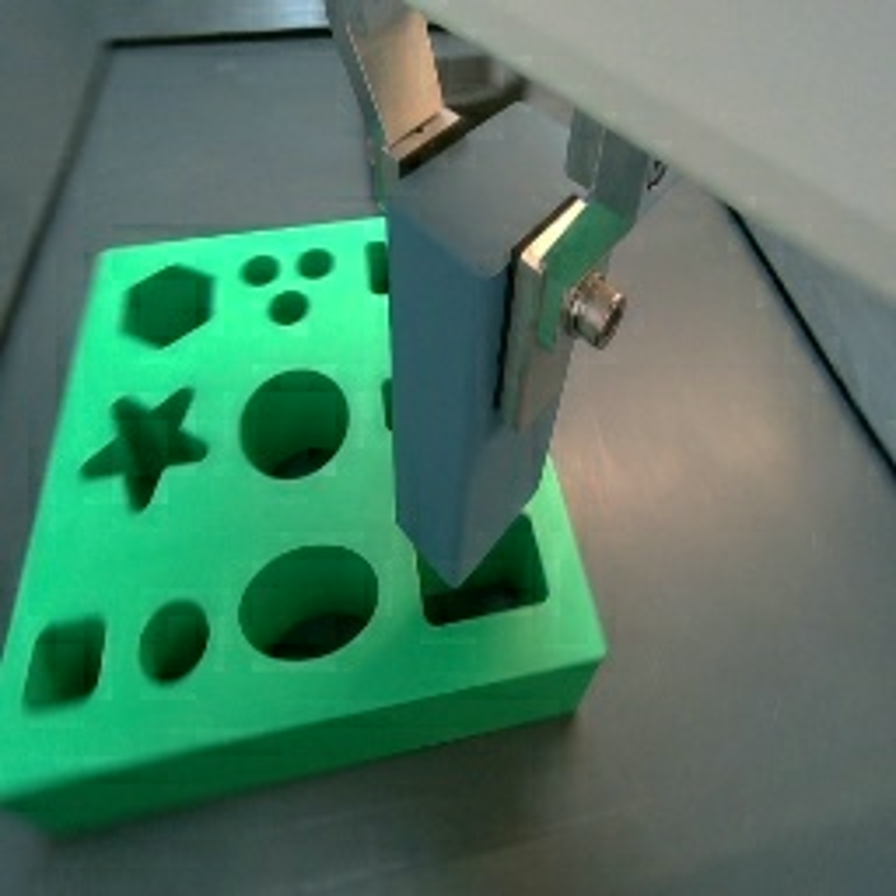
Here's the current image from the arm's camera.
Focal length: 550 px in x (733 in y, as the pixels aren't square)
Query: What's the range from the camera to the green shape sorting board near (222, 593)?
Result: 22.1cm
